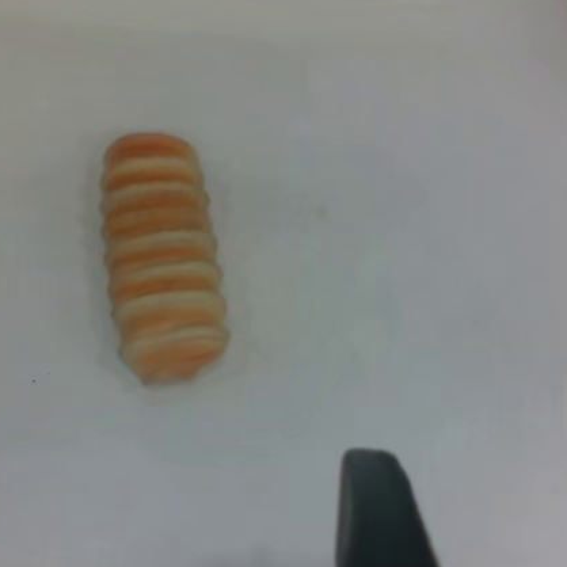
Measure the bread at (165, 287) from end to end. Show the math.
True size ≈ 14.2 cm
Endpoints: (145, 133), (178, 379)
Size in the image = √((178 - 145)² + (379 - 133)²) = 248 px
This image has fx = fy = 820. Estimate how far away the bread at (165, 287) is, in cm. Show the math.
Depth = focal length · true size / size in the image = 820 · 14.2 / 248 = 47.0 cm
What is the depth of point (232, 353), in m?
0.47
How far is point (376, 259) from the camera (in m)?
0.50
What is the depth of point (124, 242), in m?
0.45
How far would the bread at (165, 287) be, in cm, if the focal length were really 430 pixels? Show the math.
Depth = focal length · true size / size in the image = 430 · 14.2 / 248 = 24.6 cm
